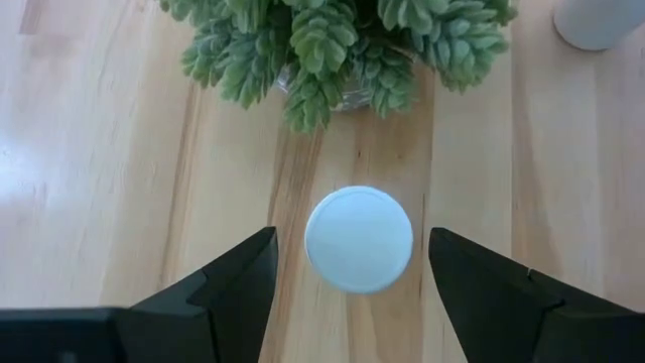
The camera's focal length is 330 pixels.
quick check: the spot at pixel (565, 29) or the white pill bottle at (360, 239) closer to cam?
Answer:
the white pill bottle at (360, 239)
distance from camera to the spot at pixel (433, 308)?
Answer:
17.7 centimetres
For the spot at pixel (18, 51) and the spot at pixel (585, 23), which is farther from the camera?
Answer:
the spot at pixel (18, 51)
